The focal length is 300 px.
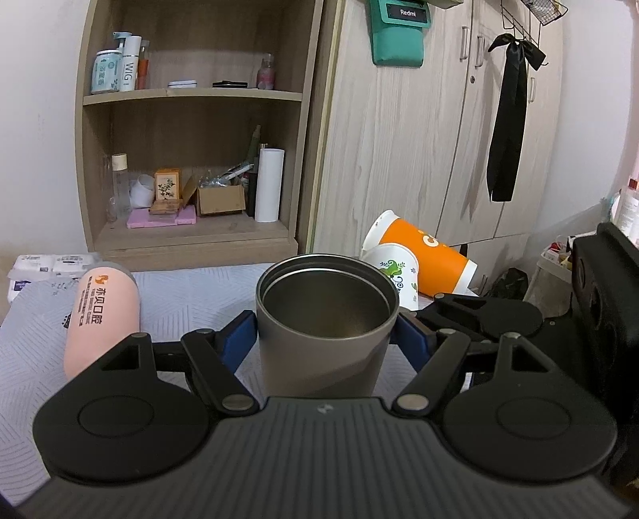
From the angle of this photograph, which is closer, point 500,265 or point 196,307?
point 196,307

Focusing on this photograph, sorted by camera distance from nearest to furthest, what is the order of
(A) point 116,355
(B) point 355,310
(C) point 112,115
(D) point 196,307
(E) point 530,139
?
1. (A) point 116,355
2. (B) point 355,310
3. (D) point 196,307
4. (C) point 112,115
5. (E) point 530,139

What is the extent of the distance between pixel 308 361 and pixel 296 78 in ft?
2.078

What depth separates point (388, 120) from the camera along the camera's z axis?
23.56 inches

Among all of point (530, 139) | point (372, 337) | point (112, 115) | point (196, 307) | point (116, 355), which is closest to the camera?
point (116, 355)

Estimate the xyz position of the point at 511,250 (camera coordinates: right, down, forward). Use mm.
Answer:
(826, 20, 1125)

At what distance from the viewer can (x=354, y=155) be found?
604 millimetres

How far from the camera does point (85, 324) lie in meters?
0.147

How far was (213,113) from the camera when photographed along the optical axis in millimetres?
738

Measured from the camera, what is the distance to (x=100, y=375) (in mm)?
58

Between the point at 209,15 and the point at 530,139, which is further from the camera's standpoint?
the point at 530,139

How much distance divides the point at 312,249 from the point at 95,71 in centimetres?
61.8

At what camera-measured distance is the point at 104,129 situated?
0.527 meters

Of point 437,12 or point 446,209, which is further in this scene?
point 446,209

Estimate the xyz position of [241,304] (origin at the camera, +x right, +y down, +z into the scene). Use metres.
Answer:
(-0.084, 0.060, 0.295)

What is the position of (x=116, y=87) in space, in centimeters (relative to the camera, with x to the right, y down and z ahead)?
(-40.3, -30.9, 41.7)

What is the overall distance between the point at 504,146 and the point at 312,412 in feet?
2.673

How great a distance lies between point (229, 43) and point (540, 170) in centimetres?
125.8

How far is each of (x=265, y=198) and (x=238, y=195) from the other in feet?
0.252

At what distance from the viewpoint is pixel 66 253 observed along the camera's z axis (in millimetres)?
741

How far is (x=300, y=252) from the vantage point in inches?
27.53

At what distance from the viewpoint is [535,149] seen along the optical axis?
0.923 metres

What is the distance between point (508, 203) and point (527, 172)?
167 mm
